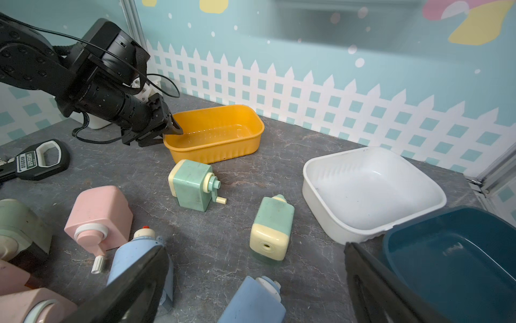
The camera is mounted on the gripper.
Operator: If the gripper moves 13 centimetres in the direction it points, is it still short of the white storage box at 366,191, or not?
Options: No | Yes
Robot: Yes
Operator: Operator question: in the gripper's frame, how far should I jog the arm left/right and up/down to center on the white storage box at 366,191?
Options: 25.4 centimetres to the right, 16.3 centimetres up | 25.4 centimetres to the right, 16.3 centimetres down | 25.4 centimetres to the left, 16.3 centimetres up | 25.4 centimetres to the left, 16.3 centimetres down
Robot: 25.4 centimetres to the right, 16.3 centimetres down
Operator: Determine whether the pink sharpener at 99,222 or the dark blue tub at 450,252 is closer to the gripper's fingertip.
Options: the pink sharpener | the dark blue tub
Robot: the pink sharpener
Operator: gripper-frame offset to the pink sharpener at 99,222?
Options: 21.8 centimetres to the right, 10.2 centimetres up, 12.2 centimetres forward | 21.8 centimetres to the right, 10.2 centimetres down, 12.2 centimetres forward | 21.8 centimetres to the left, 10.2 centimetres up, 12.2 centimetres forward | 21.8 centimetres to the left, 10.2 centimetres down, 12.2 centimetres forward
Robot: 21.8 centimetres to the left, 10.2 centimetres down, 12.2 centimetres forward
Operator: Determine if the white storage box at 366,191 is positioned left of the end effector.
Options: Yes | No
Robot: No
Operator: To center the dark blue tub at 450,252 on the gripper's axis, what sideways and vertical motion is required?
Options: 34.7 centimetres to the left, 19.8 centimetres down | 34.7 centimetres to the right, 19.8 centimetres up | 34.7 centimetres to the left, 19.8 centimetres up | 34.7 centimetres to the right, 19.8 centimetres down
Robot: 34.7 centimetres to the right, 19.8 centimetres down
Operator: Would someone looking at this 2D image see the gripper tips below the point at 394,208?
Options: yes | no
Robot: yes
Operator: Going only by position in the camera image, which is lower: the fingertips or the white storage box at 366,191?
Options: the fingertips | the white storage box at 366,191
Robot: the fingertips
